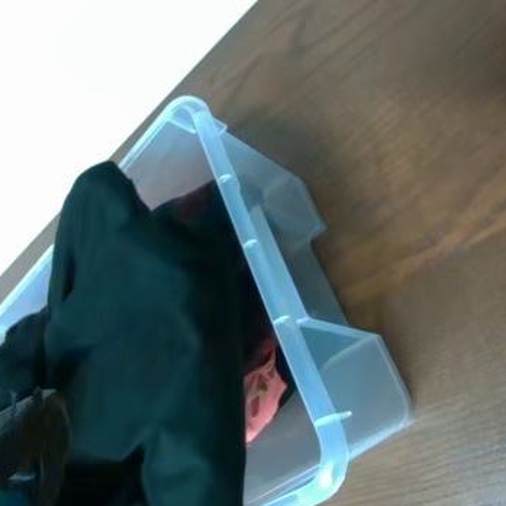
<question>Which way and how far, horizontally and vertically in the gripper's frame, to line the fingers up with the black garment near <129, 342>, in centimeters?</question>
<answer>10.9 centimeters left / 9.9 centimeters down</answer>
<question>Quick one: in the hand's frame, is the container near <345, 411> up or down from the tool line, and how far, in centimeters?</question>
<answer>10.7 centimeters down</answer>
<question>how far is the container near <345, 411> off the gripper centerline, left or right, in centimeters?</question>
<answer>2.3 centimeters right</answer>
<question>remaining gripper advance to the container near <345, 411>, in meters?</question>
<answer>roughly 0.123 meters</answer>
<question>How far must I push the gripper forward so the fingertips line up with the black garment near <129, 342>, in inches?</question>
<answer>roughly 6.8 inches</answer>
